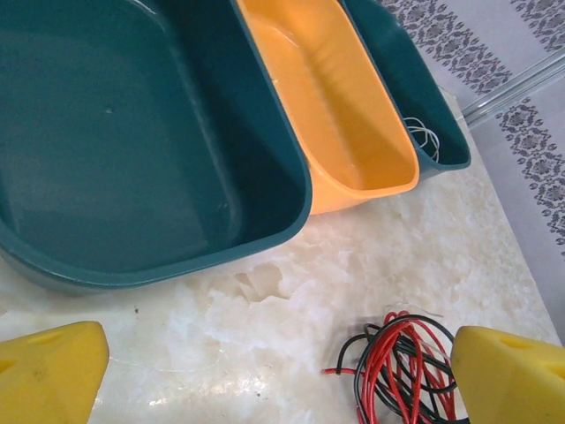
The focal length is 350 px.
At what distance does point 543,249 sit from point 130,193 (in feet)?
2.516

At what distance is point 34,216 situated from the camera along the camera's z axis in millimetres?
170

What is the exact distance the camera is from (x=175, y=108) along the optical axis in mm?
251

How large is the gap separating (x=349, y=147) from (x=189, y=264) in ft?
0.884

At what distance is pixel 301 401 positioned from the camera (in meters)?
0.224

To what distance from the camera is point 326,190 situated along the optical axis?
9.15 inches

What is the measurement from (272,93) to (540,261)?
704mm

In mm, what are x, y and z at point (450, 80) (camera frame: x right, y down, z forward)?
(358, -275, 708)

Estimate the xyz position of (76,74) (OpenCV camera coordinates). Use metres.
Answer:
(-0.125, -0.087, 0.214)

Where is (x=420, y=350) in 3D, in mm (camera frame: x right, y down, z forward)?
(110, 103, 263)

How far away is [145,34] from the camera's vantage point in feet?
0.856

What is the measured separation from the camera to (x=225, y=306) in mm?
218

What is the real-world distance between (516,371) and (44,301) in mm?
182

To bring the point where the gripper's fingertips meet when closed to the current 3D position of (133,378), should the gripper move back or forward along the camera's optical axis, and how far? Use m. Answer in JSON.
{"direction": "forward", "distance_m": 0.077}

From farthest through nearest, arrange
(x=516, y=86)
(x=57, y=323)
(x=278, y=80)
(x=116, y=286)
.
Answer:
1. (x=516, y=86)
2. (x=278, y=80)
3. (x=57, y=323)
4. (x=116, y=286)

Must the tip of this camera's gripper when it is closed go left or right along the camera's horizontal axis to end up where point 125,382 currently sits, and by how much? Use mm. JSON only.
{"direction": "left", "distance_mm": 74}

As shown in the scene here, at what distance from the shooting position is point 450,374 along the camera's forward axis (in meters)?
0.271

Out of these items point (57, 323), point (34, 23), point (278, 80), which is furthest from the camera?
point (278, 80)

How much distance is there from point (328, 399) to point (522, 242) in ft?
2.156

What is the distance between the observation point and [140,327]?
0.182 meters

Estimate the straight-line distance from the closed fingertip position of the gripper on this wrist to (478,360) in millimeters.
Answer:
49

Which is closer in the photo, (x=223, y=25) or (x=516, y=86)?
(x=223, y=25)

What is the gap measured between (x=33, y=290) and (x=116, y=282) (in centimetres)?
6.9

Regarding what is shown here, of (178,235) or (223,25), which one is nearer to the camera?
(178,235)

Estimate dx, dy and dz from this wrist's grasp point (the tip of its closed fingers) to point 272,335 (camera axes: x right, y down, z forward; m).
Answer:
(-0.004, 0.045, 0.136)

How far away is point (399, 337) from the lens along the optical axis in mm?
263
